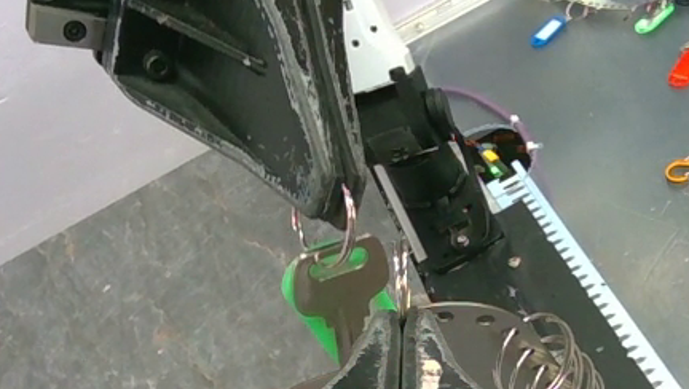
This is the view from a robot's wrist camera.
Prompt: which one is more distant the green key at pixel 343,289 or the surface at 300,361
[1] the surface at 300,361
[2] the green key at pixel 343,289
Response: [1] the surface at 300,361

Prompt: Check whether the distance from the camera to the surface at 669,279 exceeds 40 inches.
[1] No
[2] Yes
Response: [1] No

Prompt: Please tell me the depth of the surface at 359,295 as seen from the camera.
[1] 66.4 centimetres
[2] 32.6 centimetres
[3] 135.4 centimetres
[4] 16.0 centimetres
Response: [4] 16.0 centimetres

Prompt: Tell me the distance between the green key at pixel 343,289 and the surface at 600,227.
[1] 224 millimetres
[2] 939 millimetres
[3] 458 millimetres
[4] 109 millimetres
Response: [3] 458 millimetres

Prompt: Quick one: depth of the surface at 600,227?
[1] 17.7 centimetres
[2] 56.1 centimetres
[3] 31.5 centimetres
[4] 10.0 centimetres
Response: [2] 56.1 centimetres

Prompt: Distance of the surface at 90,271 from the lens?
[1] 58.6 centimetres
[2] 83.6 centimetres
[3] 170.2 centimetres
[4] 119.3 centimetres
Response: [2] 83.6 centimetres

